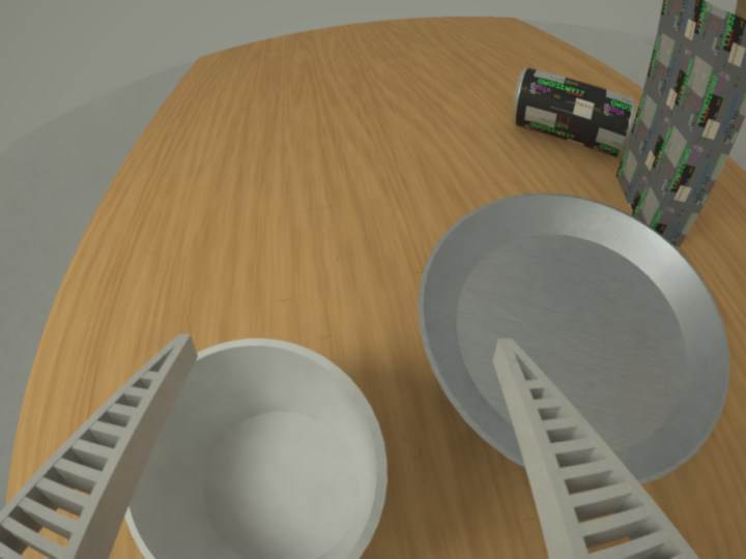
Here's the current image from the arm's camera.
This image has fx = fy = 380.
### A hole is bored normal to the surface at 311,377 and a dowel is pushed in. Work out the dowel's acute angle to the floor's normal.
About 79 degrees.

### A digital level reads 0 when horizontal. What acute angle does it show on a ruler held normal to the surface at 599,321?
About 90 degrees.

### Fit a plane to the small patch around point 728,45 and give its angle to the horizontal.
About 90 degrees.

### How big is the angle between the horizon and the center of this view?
About 50 degrees.

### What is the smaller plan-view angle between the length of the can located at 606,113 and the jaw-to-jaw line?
About 30 degrees.

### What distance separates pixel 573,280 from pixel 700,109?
About 14.7 centimetres.

